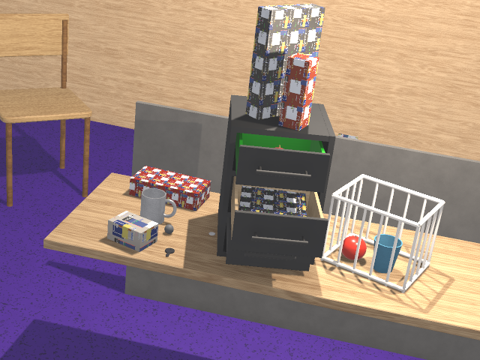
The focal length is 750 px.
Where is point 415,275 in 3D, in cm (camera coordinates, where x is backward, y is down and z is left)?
(-212.2, 27.1, -49.8)

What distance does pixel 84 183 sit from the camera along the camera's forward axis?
3.801m

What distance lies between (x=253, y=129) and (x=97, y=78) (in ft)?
9.764

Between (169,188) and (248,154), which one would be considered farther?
(169,188)

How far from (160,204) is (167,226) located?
0.247ft

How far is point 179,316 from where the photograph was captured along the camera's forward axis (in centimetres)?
295.7

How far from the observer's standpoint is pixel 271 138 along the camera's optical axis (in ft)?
7.178

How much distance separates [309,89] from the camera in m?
1.978

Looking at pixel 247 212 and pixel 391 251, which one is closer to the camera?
pixel 247 212

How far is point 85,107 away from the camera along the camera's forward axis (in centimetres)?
370.9

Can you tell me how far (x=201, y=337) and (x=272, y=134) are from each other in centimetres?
114.6

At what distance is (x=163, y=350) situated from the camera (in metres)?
2.744

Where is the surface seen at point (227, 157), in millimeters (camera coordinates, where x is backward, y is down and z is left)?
(-2030, -62, 34)

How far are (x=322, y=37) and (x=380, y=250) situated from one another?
2.396 metres

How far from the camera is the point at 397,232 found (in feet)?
6.593

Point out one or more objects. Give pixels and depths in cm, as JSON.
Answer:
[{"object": "cup", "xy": [385, 253], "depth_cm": 210.5}]

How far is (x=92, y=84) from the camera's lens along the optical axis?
4.779 m
